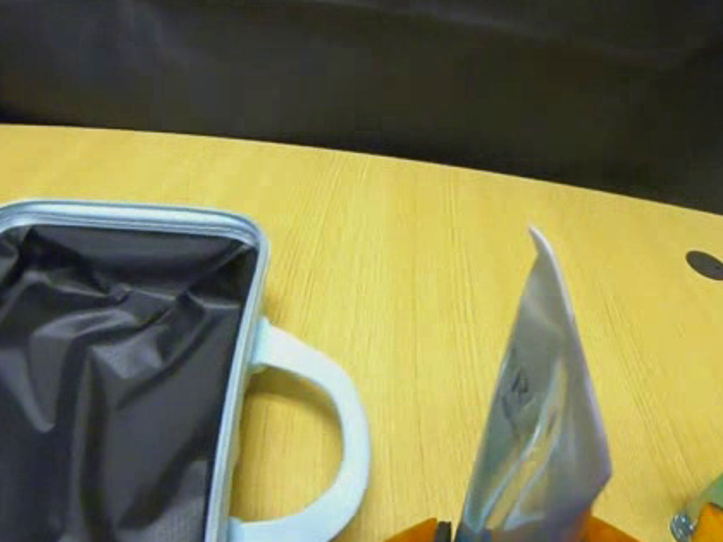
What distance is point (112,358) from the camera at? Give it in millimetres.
roughly 316 millimetres
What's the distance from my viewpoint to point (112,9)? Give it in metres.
roughly 0.518 metres
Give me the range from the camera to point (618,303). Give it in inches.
roughly 17.1 inches
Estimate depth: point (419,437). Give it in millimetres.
roughly 313 millimetres
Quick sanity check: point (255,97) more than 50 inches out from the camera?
no
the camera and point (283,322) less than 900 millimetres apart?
yes
